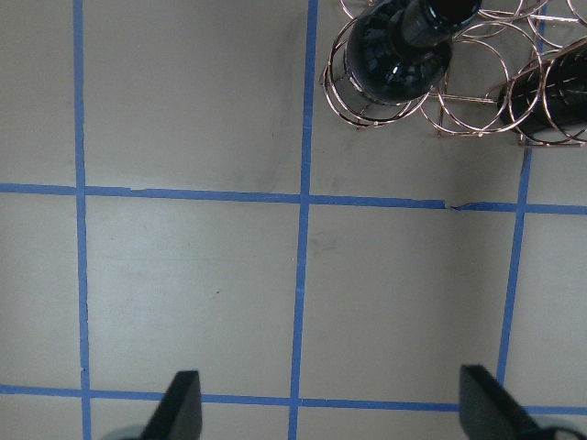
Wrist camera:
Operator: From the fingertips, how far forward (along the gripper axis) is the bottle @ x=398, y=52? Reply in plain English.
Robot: Projected onto the approach axis, the distance from the fingertips to the bottle @ x=398, y=52 comes to 5 inches.
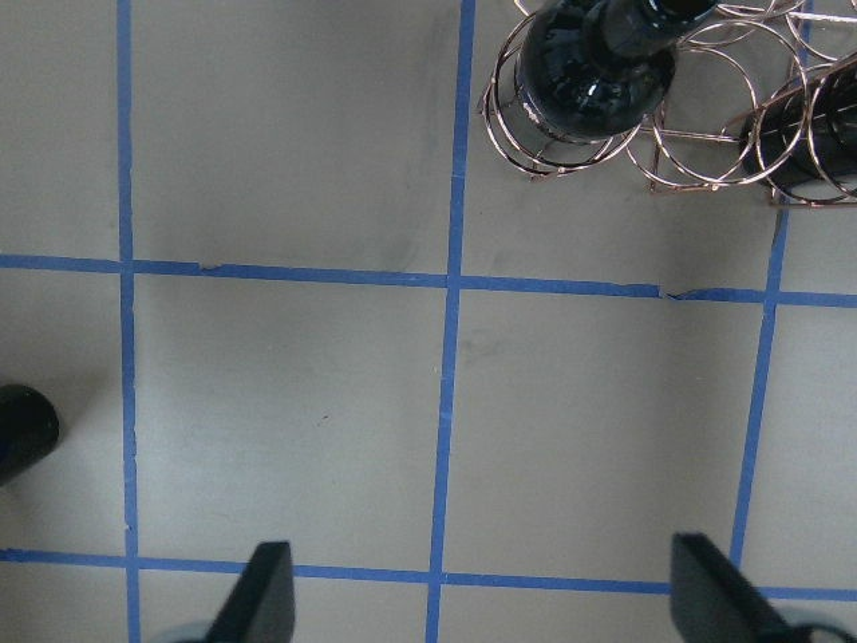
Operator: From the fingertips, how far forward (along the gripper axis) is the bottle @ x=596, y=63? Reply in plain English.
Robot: Projected onto the approach axis, the distance from the fingertips to the bottle @ x=596, y=63 comes to 5 inches.
